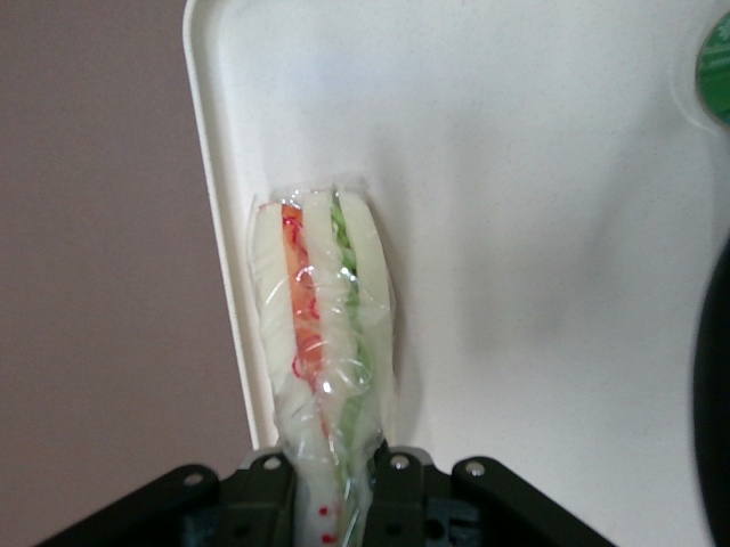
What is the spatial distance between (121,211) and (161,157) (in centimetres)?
3.5

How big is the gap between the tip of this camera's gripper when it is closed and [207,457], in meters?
0.133

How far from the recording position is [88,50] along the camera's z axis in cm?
19.5

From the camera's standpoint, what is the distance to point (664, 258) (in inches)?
7.74

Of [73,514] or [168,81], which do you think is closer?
[168,81]

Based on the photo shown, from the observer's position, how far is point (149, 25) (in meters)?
0.190

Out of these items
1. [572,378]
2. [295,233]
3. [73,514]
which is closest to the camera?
[295,233]

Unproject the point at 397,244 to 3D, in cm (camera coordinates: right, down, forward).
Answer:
(1.3, -1.4, 20.4)

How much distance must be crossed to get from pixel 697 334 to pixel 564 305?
6.4 centimetres

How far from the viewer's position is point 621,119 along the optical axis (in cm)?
18.3

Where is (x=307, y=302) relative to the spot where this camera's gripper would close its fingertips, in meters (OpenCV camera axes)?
(-0.012, -0.043, -0.001)

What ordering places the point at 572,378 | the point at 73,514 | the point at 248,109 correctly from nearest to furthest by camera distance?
the point at 248,109, the point at 572,378, the point at 73,514

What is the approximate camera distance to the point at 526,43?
0.178 meters

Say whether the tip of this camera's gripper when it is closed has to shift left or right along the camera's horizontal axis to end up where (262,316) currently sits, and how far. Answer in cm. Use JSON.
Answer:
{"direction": "left", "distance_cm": 2.9}

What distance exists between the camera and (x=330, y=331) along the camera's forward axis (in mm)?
150

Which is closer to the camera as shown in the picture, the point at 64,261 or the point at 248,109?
the point at 248,109

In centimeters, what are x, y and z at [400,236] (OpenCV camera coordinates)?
(1.4, -1.7, 20.3)

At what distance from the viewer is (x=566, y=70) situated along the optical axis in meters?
0.180

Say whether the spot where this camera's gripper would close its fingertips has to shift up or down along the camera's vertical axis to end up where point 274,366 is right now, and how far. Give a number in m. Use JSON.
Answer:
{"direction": "up", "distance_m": 0.023}

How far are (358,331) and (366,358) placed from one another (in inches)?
0.40

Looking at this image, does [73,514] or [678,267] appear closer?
[678,267]

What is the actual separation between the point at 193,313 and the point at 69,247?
0.071m

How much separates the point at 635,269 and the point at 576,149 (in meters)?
0.062

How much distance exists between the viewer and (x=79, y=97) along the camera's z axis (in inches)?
7.89

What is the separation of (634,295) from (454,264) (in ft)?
0.278

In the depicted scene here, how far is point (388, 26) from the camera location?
0.593ft

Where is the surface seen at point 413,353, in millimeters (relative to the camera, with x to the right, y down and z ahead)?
(21, 39, 218)
